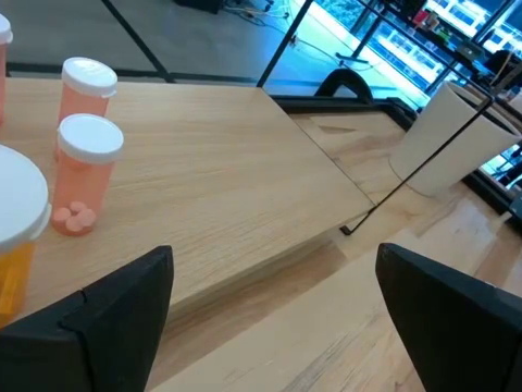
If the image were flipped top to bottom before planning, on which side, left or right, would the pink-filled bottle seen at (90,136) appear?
Left
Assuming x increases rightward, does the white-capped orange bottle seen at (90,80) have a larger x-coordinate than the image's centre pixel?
No
